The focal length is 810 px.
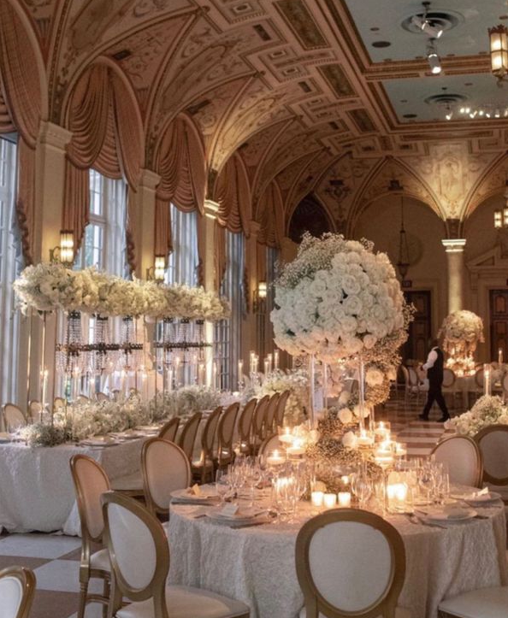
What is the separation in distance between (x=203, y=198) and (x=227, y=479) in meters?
11.0

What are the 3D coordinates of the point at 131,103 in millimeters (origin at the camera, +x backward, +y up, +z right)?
(-12120, 3095, -1850)

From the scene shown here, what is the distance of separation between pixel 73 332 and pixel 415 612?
4.83 m

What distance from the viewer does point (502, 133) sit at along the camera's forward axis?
1782 cm

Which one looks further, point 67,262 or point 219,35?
point 219,35

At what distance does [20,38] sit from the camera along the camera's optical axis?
925 centimetres

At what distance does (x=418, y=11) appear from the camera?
1100 cm

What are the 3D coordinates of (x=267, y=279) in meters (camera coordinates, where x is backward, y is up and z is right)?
(-20.27, 0.75, 0.33)

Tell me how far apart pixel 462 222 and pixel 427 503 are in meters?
17.5

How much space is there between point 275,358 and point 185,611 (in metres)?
14.2

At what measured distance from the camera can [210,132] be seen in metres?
15.0

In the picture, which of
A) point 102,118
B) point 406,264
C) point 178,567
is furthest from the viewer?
point 406,264

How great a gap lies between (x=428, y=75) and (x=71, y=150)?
6.57m

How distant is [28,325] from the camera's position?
31.5 feet

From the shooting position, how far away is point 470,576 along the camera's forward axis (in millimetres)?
3796

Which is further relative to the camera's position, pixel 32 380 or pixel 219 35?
pixel 219 35

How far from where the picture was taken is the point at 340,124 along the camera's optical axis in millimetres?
16919

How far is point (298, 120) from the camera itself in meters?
16.4

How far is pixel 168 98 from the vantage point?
41.8 feet

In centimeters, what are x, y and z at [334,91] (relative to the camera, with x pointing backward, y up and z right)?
(-1473, 397, 148)

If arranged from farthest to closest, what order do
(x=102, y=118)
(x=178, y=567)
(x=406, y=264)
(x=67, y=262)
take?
(x=406, y=264), (x=102, y=118), (x=67, y=262), (x=178, y=567)

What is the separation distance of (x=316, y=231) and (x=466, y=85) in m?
8.72

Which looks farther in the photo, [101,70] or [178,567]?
[101,70]
